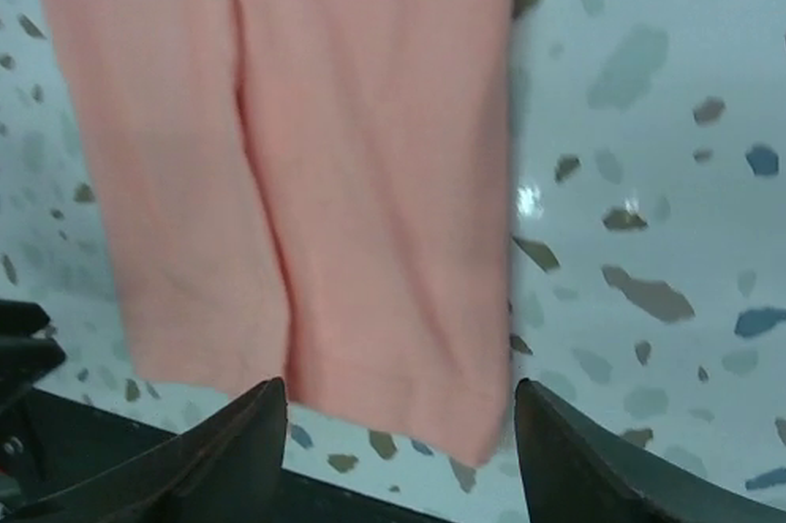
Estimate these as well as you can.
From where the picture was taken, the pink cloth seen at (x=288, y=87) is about 24.0 cm away.
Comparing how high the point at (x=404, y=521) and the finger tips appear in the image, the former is lower.
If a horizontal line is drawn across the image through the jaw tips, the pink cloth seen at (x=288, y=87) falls above it.
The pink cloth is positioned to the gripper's left.
